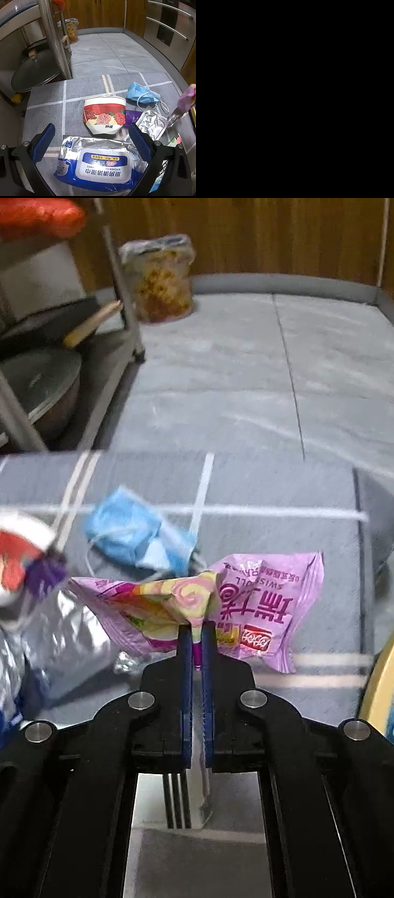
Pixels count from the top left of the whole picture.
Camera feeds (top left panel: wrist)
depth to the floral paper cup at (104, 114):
0.178m
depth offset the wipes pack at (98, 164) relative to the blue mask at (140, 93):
-0.082m
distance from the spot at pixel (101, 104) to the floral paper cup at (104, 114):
0.024m
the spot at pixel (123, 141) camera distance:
0.157m
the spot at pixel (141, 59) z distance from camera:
0.741m
